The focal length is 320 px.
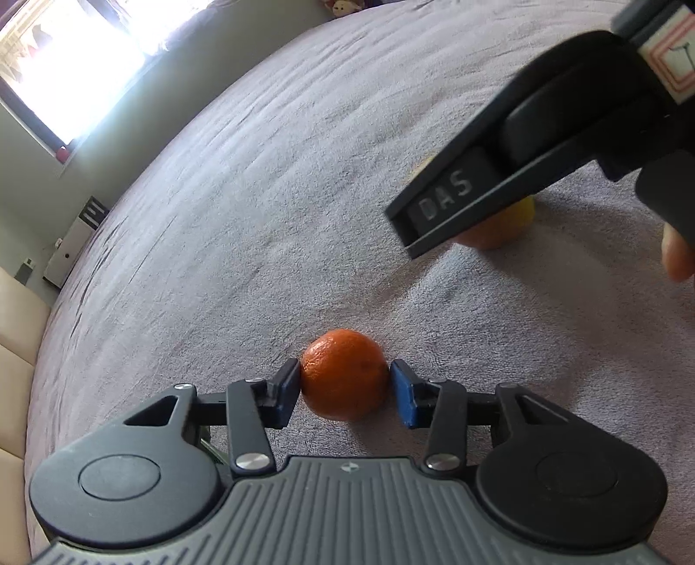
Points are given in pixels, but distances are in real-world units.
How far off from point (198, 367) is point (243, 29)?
2.173 m

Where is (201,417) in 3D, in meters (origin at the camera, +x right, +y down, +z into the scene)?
(-0.047, 0.040, 0.090)

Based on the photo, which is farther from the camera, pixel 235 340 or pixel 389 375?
pixel 235 340

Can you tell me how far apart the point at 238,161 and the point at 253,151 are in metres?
0.031

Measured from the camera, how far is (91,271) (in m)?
0.770

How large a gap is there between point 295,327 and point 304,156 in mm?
212

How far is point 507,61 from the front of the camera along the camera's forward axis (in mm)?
253

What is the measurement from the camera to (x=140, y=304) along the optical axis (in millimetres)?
392

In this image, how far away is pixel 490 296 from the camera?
15.6 cm

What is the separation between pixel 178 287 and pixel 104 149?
190.9 centimetres

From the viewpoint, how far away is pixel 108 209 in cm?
163.3

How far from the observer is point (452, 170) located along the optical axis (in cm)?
7.0

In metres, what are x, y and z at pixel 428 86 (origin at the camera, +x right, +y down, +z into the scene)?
(0.085, -0.219, 0.291)

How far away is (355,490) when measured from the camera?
0.054 meters

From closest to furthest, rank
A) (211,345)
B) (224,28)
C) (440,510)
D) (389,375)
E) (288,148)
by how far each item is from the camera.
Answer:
(440,510) → (389,375) → (211,345) → (288,148) → (224,28)

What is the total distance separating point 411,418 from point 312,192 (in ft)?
0.767

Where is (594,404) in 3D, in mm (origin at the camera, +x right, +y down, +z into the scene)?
(106, 50, 105)

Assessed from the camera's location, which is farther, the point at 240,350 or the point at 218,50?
the point at 218,50

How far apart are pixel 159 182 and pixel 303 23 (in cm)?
175.2

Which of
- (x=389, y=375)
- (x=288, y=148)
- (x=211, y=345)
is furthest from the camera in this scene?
(x=288, y=148)

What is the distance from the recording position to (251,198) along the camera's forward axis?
1.149 feet

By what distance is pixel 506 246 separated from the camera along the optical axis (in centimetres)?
16.4

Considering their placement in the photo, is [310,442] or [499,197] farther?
[310,442]
